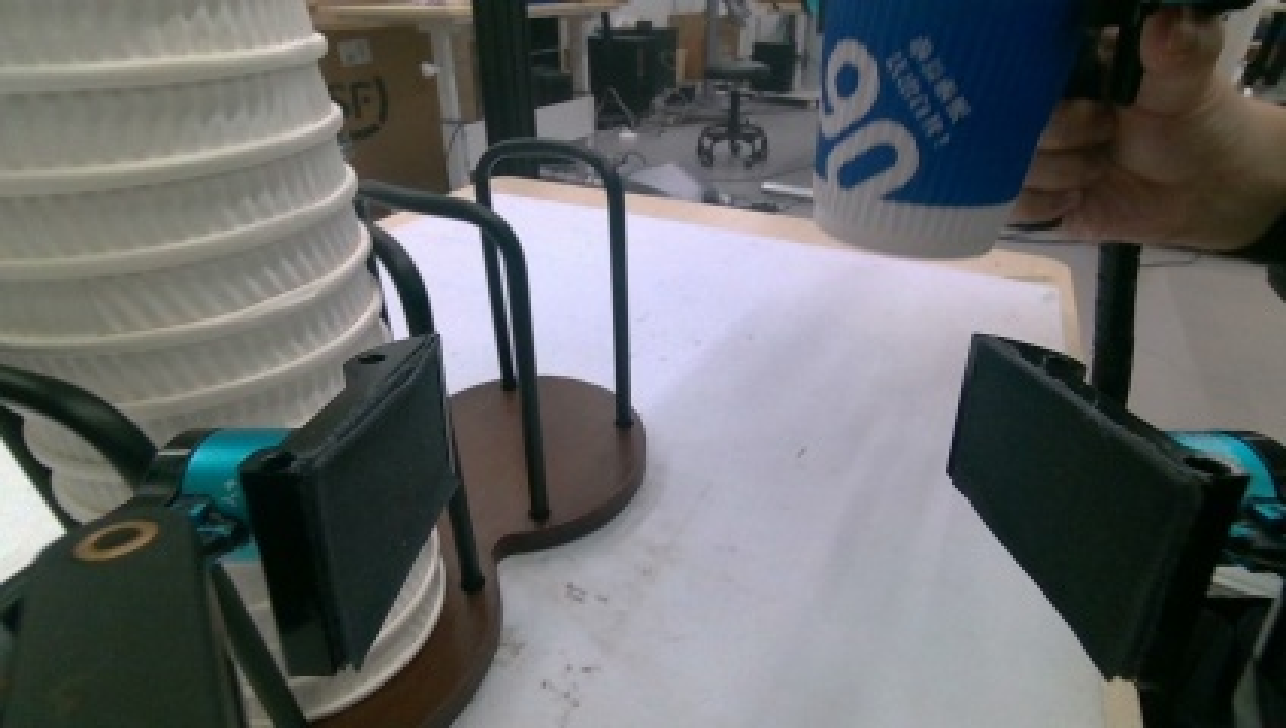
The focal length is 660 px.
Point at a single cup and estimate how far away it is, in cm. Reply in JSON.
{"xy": [935, 122], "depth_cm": 16.8}
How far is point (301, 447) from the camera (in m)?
0.070
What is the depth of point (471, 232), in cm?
55.3
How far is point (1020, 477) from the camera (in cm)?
8.7
